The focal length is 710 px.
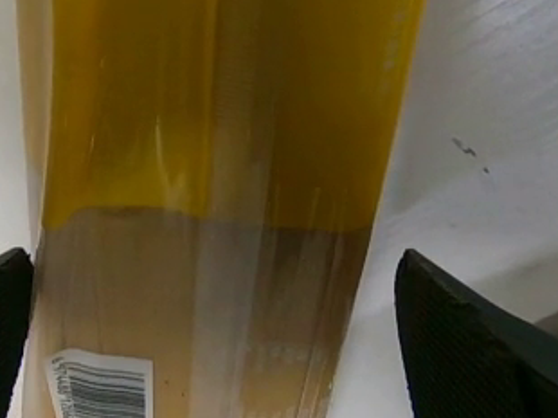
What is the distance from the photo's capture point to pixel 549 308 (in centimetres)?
17.9

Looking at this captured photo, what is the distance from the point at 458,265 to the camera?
0.565 feet

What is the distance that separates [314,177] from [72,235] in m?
0.045

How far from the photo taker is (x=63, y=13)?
102 mm

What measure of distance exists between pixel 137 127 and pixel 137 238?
23mm

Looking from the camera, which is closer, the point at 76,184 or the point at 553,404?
the point at 553,404

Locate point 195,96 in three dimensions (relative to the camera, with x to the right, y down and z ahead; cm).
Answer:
(-1.3, -1.7, 10.8)

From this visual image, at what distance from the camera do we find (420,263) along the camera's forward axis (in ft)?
0.453

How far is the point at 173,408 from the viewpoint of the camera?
160mm

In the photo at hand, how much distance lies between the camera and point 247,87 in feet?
0.353

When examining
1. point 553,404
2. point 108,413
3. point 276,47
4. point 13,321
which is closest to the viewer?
point 553,404

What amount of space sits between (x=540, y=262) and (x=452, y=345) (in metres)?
0.069

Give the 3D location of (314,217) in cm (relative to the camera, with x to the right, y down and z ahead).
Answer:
(0.6, 0.1, 12.3)

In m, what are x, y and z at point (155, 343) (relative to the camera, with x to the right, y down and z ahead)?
(-0.025, 0.027, 0.145)

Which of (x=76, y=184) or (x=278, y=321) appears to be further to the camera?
(x=278, y=321)

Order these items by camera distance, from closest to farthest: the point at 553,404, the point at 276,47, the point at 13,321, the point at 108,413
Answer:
the point at 553,404, the point at 276,47, the point at 13,321, the point at 108,413

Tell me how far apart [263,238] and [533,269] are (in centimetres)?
7.8

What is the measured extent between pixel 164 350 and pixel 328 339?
0.034m

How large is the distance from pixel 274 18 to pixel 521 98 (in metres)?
0.063

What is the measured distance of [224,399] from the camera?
15.7 centimetres

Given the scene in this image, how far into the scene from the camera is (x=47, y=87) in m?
0.111

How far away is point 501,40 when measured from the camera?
0.440ft
